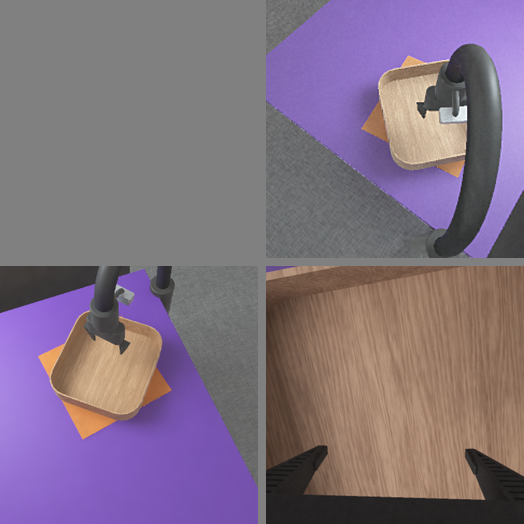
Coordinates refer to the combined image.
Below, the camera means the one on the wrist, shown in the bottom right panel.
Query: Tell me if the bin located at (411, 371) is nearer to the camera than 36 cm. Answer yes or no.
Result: Yes.
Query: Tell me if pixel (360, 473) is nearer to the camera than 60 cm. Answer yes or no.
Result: Yes.
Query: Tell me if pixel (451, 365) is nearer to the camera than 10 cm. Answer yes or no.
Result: No.
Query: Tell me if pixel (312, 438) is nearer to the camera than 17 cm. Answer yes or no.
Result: No.
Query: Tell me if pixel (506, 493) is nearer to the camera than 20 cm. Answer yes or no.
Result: Yes.
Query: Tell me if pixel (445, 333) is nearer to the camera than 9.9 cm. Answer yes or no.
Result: No.
